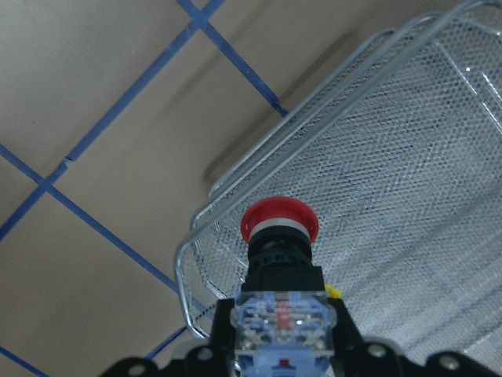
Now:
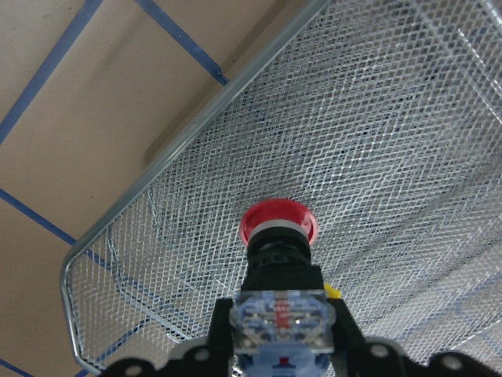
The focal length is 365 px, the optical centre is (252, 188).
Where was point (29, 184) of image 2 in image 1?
[96, 196]
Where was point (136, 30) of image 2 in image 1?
[212, 66]
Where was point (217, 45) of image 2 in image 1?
[278, 80]
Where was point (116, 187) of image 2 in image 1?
[176, 200]
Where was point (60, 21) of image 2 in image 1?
[147, 56]
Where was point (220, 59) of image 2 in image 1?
[279, 92]
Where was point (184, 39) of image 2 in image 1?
[251, 75]
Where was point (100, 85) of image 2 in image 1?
[175, 110]
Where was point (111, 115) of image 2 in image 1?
[180, 136]
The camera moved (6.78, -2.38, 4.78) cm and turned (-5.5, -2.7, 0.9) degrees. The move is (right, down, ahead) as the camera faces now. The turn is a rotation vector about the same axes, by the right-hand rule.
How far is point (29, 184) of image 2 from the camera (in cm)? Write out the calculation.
In image 1: (96, 196)
Lens distortion: small
Corrected for the turn = (96, 196) rotated by (5.5, 2.7, -0.9) degrees = (116, 163)
Parallax in x = 116 - 29 = 87 px
Pixels from centre = 116 - 252 = -136 px
Depth = (focal length * move right - pixels from centre * move ahead) / parallax = (365 * 6.78 - (-136) * 4.78) / 87 = (2474.7 - (-650.08)) / 87 = 3124.78 / 87 = 35.9 cm
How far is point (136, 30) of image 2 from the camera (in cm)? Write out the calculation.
In image 1: (212, 66)
Lens distortion: small
Corrected for the turn = (212, 66) rotated by (5.5, 2.7, -0.9) degrees = (226, 27)
Parallax in x = 226 - 136 = 90 px
Pixels from centre = 226 - 252 = -26 px
Depth = (focal length * move right - pixels from centre * move ahead) / parallax = (365 * 6.78 - (-26) * 4.78) / 90 = (2474.7 - (-124.28)) / 90 = 2598.98 / 90 = 28.9 cm
